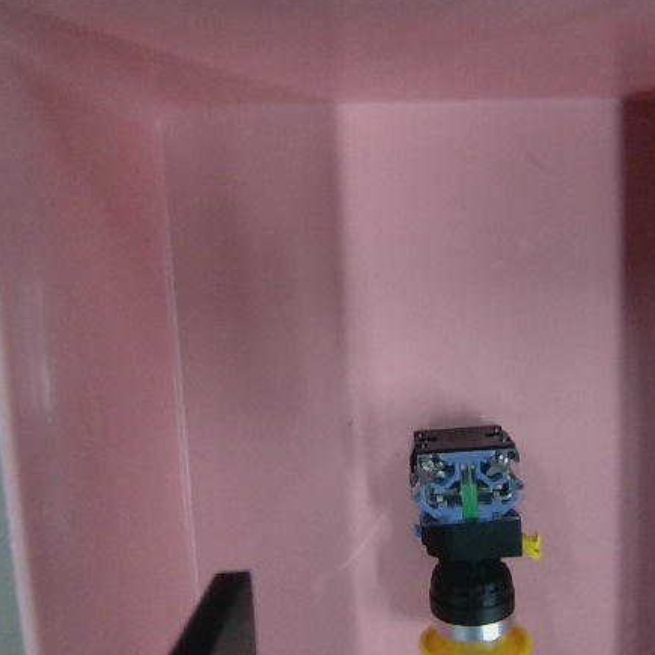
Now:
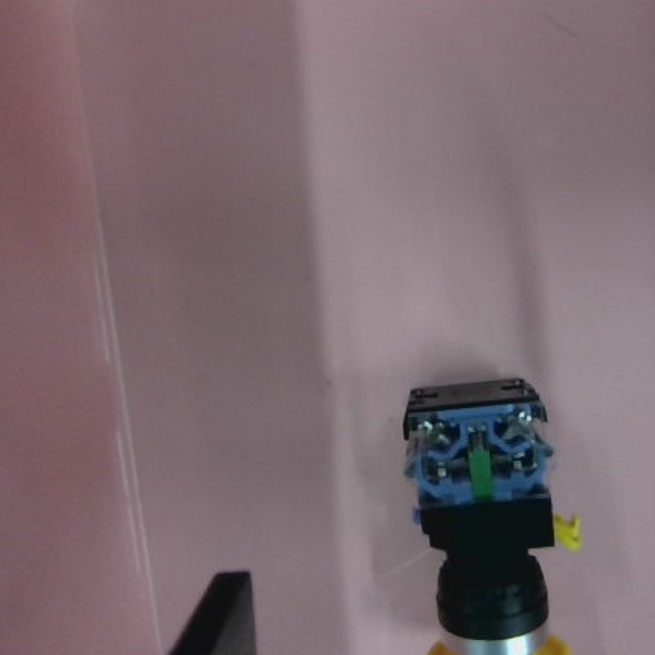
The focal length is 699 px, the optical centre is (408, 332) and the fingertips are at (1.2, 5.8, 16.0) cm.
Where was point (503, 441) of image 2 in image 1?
[487, 477]
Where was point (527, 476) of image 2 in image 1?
[504, 503]
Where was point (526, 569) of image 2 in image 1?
[499, 573]
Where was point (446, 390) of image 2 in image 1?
[442, 434]
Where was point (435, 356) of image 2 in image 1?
[434, 405]
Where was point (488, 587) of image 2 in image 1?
[471, 586]
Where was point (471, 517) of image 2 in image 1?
[460, 533]
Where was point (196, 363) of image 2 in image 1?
[246, 404]
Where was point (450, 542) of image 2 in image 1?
[443, 551]
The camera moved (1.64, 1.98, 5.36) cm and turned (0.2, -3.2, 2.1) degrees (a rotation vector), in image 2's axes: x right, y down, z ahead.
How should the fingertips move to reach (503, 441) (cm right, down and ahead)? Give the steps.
Same point in image 1: (487, 477)
Lens distortion: small
Corrected for the turn = (487, 477) rotated by (-0.2, 3.2, -2.1) degrees = (532, 477)
Parallax in y = 477 - 441 = 36 px
Pixels from centre = 477 - 332 = 145 px
Depth = (focal length * move down - pixels from centre * move ahead) / parallax = (699 * 1.98 - 145 * 5.36) / 36 = (1384.02 - 777.2) / 36 = 606.82 / 36 = 16.9 cm
Right of the camera = (x - centre x) * depth / focal length = (503 - 408) * 16.9 / 699 = 2.3 cm
Down from the camera = (y - centre y) * depth / focal length = (441 - 332) * 16.9 / 699 = 2.6 cm
Offset = (right, down, depth) - fingertips = (2.3, 2.6, 16.9) - (1.2, 5.8, 16.0) = (1.1, -3.2, 0.9) cm
If I closed now, would that point be between the fingertips? no
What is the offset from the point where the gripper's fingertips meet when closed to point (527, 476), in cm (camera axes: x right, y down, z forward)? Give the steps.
Same point in image 1: (504, 503)
Lens distortion: small
Corrected for the turn = (504, 503) rotated by (-0.2, 3.2, -2.1) degrees = (551, 503)
Parallax in y = 503 - 476 = 27 px
Pixels from centre = 503 - 332 = 171 px
Depth = (focal length * move down - pixels from centre * move ahead) / parallax = (699 * 1.98 - 171 * 5.36) / 27 = (1384.02 - 916.56) / 27 = 467.46 / 27 = 17.3 cm
Right of the camera = (x - centre x) * depth / focal length = (527 - 408) * 17.3 / 699 = 2.9 cm
Down from the camera = (y - centre y) * depth / focal length = (476 - 332) * 17.3 / 699 = 3.6 cm
Offset = (right, down, depth) - fingertips = (2.9, 3.6, 17.3) - (1.2, 5.8, 16.0) = (1.7, -2.2, 1.3) cm
If I closed now, would that point be between the fingertips? no
